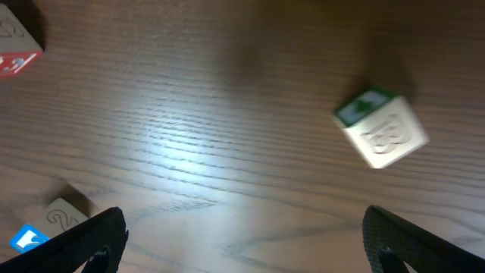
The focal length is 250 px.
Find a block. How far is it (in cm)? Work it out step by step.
Pixel: (376, 120)
Edges: (360, 95), (401, 157)
Size in the image = √((401 − 360)² + (157 − 95)²) = 74 px
True size ≈ 4.0 cm
Depth = focal length × true size / size in the image = 250 × 4.0 / 74 = 13.5 cm
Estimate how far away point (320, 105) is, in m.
0.153
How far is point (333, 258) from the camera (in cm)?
19.7
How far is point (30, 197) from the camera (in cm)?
19.6
